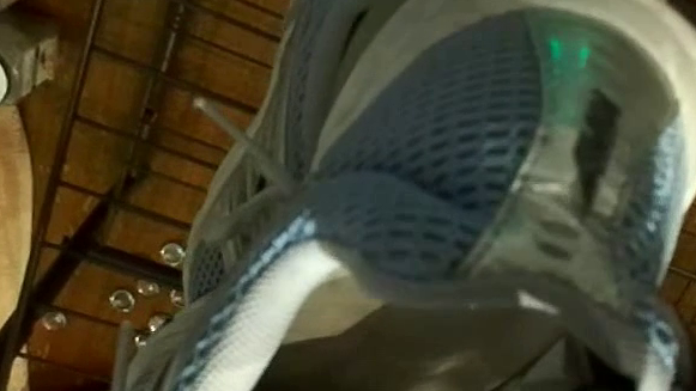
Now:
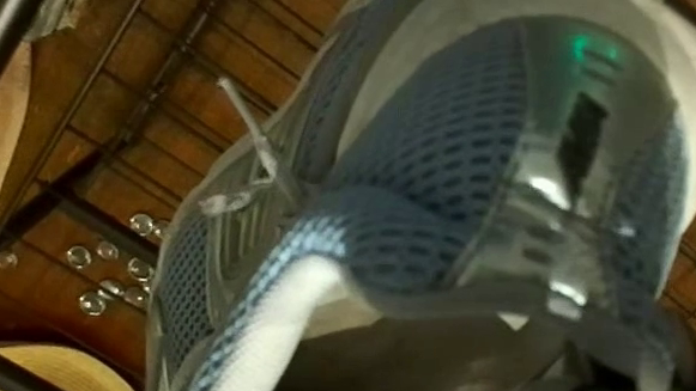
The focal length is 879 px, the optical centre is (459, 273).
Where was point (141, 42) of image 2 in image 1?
[121, 74]
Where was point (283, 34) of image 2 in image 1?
[254, 33]
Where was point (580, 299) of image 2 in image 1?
moved
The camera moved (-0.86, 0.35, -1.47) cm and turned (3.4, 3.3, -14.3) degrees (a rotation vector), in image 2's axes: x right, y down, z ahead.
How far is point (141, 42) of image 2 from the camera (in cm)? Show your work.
Same point in image 1: (121, 74)
Lens distortion: small
Without the rotation = (121, 74) rotated by (-3.4, -3.3, 14.3) degrees = (122, 40)
Shift in x = 122 - 141 = -19 px
Pixels from centre = 122 - 459 = -337 px
Depth = (focal length * move right - pixels from centre * move ahead) / shift = (879 * (-0.86) - (-337) * (-1.47)) / (-19) = (-755.94 - 495.39) / (-19) = -1251.33 / (-19) = 65.9 cm
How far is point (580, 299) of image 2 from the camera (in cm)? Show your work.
Same point in image 1: it moved, so can't triangulate
Estimated depth: about 13.5 cm
